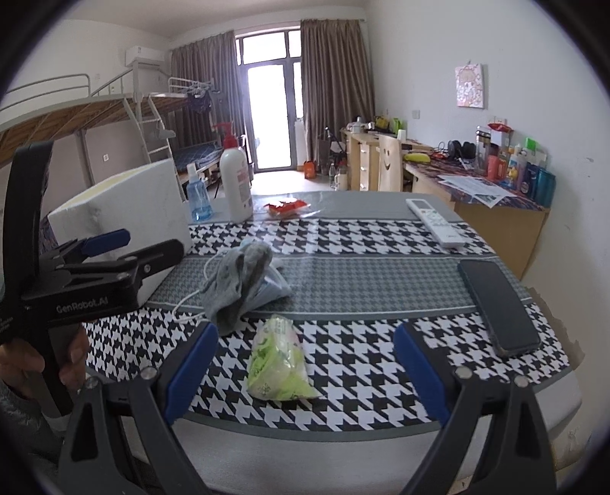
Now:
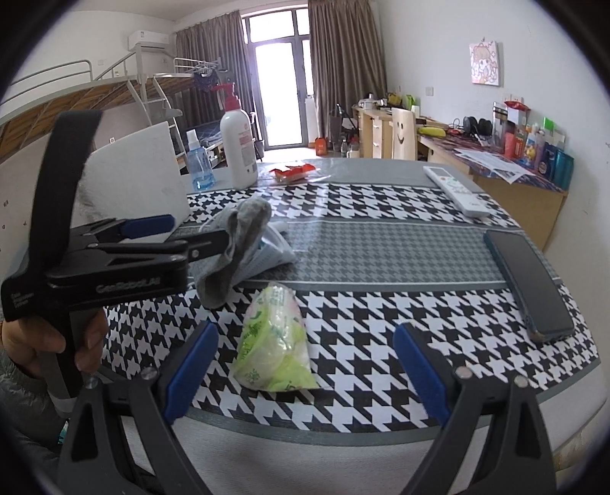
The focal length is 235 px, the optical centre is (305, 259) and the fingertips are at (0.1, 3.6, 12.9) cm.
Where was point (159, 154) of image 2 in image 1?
[164, 190]
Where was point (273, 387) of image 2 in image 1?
[281, 396]
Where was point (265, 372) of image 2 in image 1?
[274, 385]
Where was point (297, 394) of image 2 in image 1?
[298, 403]
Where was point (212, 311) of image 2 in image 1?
[222, 337]
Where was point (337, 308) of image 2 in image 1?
[328, 335]
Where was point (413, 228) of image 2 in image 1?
[393, 262]
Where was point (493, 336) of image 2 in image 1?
[461, 353]
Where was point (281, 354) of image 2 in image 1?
[287, 371]
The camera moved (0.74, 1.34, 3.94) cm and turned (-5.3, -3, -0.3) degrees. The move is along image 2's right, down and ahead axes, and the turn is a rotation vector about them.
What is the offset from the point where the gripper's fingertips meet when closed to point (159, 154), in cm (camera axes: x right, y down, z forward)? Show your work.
In image 1: (164, 190)
Lens distortion: too large to triangulate
Estimated depth ~ 21.5 cm
Right of the camera ~ -17.1 cm
Down from the camera ~ -12.3 cm
From the fingertips = (right, down, depth) - fingertips = (-17.1, -12.3, 21.5) - (0.1, 3.6, 12.9) = (-17.2, -15.9, 8.6) cm
Would the fingertips close on that exact spot? no
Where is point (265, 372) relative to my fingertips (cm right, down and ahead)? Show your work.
In image 1: (274, 385)
Lens distortion: significant, but it mostly cancels in the depth
Without the rotation = (274, 385) rotated by (5.3, 3, 0.3) degrees = (287, 358)
Parallax in x = 287 - 265 = 22 px
Pixels from centre = 287 - 305 = -18 px
Depth = (focal length * move right - pixels from centre * move ahead) / parallax = (235 * 0.74 - (-18) * 3.94) / 22 = (173.9 - (-70.92)) / 22 = 244.82 / 22 = 11.1 cm
Right of the camera ~ -2.1 cm
Down from the camera ~ 5.9 cm
From the fingertips = (right, down, depth) - fingertips = (-2.1, 5.9, 11.1) - (0.1, 3.6, 12.9) = (-2.2, 2.3, -1.8) cm
Would the fingertips close on that exact spot? maybe
